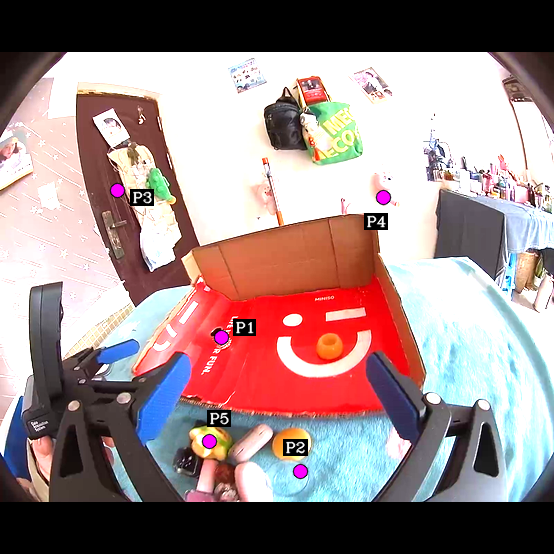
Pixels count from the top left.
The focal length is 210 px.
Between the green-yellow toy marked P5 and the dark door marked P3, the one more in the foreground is the green-yellow toy.
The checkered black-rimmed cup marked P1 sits 324 mm from the camera.
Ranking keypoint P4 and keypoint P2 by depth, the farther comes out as keypoint P4.
